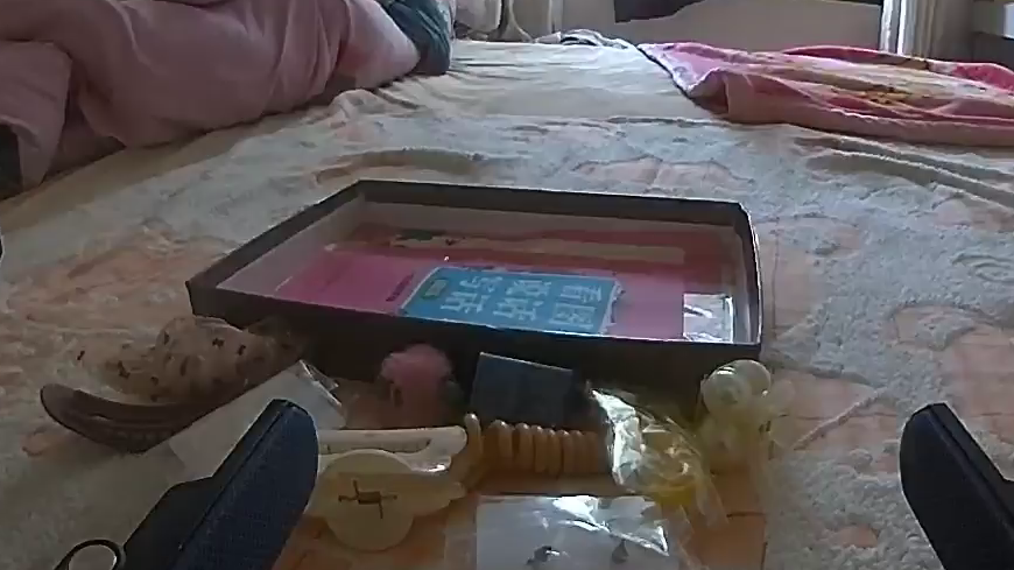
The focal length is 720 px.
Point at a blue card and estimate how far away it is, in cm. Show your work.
Position in the image: (464, 295)
Opposite edges: (414, 292), (612, 306)
Span in pixels = sqrt((612 - 414)^2 + (306 - 292)^2) = 198 px
Physical span ≈ 12.2 cm
Distance from the camera = focal length * physical span / span in pixels = 720 * 12.2 / 198 = 44.4 cm
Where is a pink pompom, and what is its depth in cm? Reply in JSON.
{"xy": [419, 374], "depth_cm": 29.1}
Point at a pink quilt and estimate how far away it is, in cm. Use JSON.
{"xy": [807, 96], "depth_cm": 95.1}
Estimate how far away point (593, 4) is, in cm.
298.5
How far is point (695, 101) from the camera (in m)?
1.09
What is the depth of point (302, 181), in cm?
67.3
